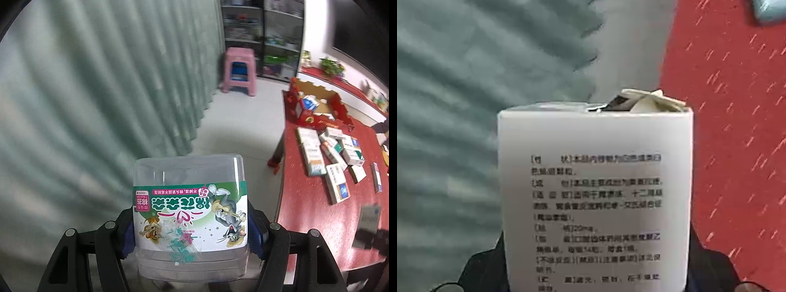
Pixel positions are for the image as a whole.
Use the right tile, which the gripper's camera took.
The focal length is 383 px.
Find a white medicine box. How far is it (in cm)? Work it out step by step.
Location: (594, 187)
Edges: (502, 230), (690, 225)
Apparent size = √((690 - 502)² + (230 - 225)²) = 188 px
Physical size ≈ 4.6 cm
Depth = focal length · physical size / apparent size = 383 · 4.6 / 188 = 9.4 cm
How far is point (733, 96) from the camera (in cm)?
32.9
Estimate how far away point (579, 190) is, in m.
0.089
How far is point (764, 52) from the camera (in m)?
0.326
